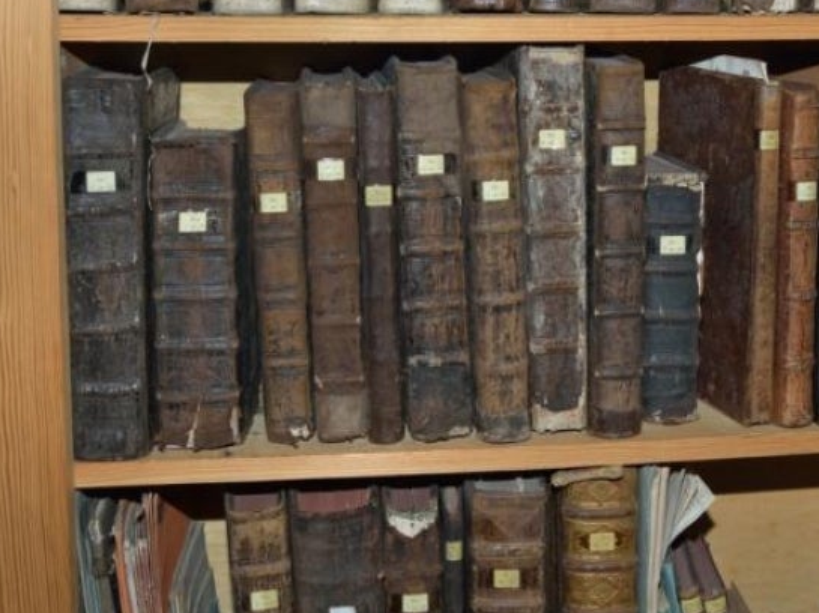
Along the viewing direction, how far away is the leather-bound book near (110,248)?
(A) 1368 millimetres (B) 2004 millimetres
(A) 1368 millimetres
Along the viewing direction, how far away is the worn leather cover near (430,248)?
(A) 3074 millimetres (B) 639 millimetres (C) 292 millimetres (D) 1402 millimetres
(D) 1402 millimetres
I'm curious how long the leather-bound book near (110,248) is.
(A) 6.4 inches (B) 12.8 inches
(B) 12.8 inches
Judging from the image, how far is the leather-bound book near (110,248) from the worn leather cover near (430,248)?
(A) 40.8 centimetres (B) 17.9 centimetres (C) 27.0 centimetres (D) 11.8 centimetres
(C) 27.0 centimetres
